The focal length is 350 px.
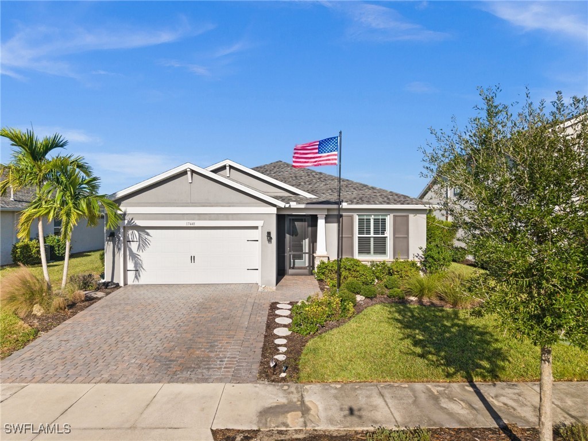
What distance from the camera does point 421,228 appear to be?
16188mm

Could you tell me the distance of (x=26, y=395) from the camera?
6062 mm

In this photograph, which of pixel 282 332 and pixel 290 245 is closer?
pixel 282 332

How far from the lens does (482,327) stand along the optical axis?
924 cm

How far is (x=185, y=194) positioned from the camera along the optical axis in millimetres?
13711

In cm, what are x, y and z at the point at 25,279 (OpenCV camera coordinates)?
(-817, 179, 1073)

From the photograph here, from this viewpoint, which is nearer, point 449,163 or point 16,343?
point 449,163

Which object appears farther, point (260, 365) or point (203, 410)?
point (260, 365)

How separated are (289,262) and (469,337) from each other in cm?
905

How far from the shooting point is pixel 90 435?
4.96m

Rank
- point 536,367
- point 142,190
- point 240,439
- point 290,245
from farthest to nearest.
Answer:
point 290,245 → point 142,190 → point 536,367 → point 240,439

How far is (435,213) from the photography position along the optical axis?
26.4 meters

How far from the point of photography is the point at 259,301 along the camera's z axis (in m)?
11.8

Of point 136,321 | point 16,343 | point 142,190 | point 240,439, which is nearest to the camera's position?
point 240,439

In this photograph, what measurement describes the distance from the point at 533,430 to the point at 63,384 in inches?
308

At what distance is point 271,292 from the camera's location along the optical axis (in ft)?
42.6

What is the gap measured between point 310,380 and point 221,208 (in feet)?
27.9

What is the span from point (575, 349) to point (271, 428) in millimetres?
7127

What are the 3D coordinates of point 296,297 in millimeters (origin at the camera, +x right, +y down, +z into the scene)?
(70, 2684, 12344)

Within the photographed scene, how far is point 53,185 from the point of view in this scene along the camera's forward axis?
12.0 metres

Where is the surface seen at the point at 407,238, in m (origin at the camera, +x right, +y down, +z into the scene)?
(5.17, 0.82, 16.06)

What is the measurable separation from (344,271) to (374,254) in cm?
231

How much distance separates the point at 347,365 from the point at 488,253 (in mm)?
4240
